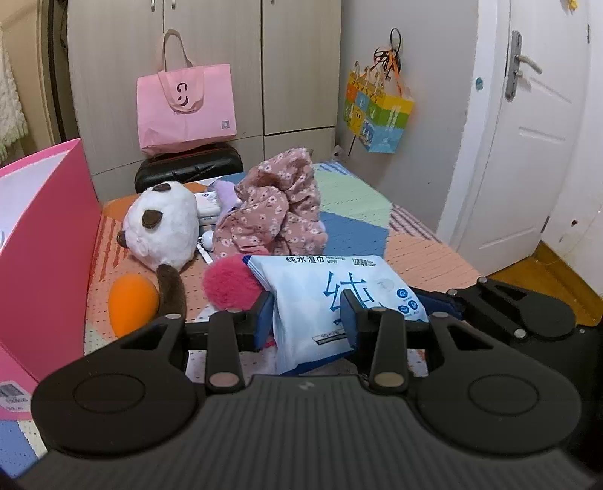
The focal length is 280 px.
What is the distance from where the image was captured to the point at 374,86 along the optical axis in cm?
74.6

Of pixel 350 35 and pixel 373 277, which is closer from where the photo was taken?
pixel 373 277

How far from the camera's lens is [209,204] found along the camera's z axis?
294mm

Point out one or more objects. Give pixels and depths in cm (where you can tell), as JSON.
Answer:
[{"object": "pink pompom", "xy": [229, 283], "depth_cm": 18.6}, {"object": "floral cloth", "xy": [274, 211], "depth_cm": 20.1}, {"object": "colourful bag", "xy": [377, 109], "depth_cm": 75.8}, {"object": "white door", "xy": [527, 132], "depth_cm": 68.7}, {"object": "patchwork bedspread", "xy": [426, 256], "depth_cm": 26.7}, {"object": "open pink box", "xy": [41, 245]}]

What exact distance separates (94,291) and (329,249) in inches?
9.10

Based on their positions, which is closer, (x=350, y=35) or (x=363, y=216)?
(x=363, y=216)

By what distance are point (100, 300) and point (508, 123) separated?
1001 millimetres

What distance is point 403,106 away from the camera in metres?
0.73

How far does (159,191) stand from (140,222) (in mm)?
34

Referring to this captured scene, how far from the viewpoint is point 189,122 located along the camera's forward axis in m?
0.76

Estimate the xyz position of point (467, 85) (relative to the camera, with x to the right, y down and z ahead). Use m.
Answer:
(0.413, -0.374, 0.556)

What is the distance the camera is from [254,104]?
966 mm

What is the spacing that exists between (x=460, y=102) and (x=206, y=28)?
82.3 centimetres

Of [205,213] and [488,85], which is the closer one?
[205,213]

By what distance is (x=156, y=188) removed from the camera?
219 mm

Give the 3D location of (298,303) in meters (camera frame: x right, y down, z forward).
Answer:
(-0.003, 0.040, 0.156)

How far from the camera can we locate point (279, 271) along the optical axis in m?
0.17

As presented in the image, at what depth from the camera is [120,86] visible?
2.252 feet
